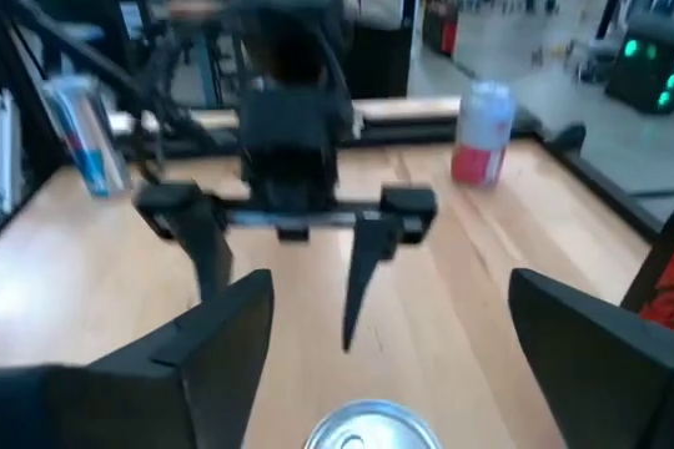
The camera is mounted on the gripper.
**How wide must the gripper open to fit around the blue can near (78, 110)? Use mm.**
approximately 52 millimeters

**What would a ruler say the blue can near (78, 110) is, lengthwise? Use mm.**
approximately 143 millimeters

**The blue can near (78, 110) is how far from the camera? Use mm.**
approximately 450 millimeters

